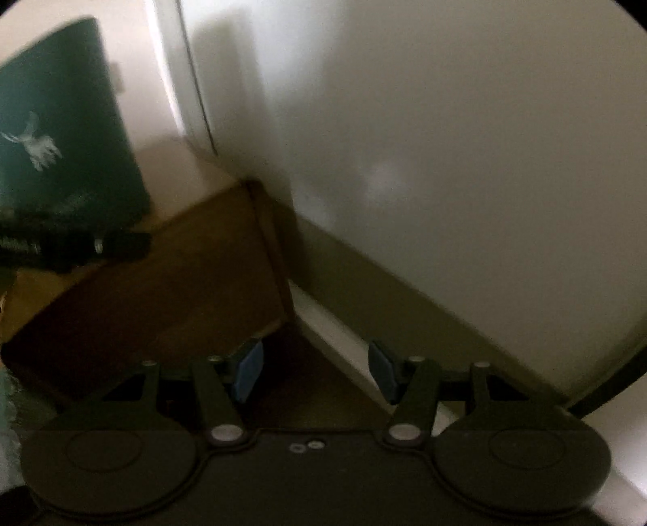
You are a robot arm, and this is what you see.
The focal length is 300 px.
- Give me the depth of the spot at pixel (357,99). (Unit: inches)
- 10.3 inches
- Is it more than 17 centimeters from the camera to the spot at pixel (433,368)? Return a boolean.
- false
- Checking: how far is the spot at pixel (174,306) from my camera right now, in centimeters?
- 40.7 centimeters
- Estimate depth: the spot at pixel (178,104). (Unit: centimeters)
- 54.0 centimeters
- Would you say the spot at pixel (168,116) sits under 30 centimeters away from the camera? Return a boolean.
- false
